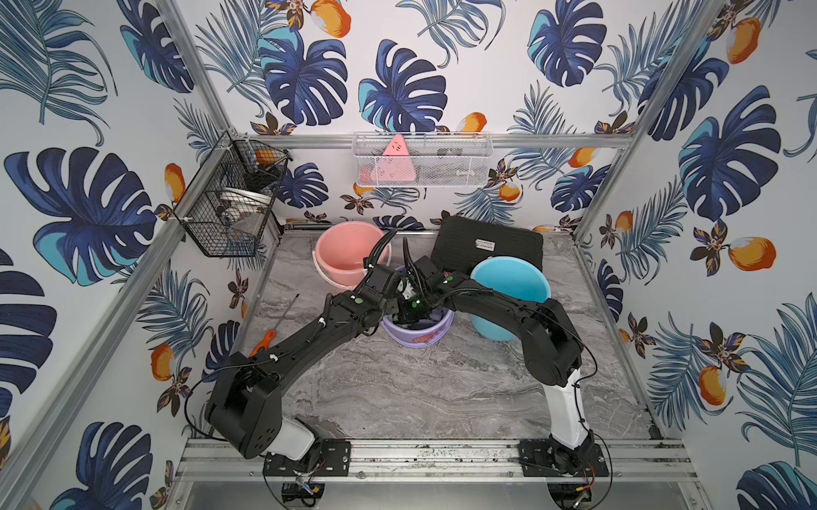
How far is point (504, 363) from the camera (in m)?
0.917
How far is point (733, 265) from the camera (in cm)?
65.8
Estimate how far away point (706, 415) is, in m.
0.718
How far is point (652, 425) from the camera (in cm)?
83.0
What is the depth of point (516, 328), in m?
0.553
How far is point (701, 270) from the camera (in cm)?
72.6
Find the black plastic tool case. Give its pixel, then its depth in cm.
(464, 243), 111.4 cm
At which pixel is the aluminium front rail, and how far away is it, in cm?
(636, 462), 77.2 cm
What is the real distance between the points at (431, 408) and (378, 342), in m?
0.242
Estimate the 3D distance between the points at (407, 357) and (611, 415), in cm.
55.7
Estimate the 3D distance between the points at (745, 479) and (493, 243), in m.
0.791
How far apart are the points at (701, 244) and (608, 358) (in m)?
0.384
